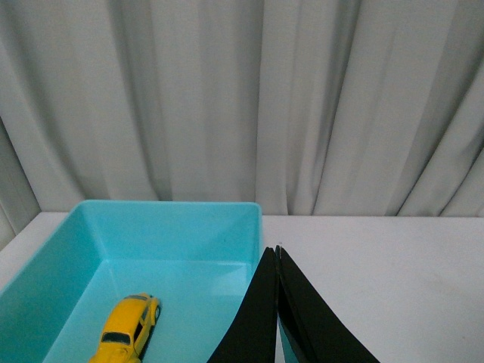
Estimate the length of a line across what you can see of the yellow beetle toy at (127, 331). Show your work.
True span ≈ 4.9 cm
Edge pixels: (105, 322), (147, 340)
Apparent span = √((147 - 105)² + (340 - 322)²) = 46 px
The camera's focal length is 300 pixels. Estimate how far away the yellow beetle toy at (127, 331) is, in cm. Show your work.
Depth = focal length × true span / apparent span = 300 × 4.9 / 46 = 32.0 cm
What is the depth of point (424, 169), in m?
0.482
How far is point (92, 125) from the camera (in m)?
0.442
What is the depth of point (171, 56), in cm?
39.1
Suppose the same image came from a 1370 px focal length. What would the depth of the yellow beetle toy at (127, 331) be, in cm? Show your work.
Depth = focal length × true span / apparent span = 1370 × 4.9 / 46 = 145.9 cm
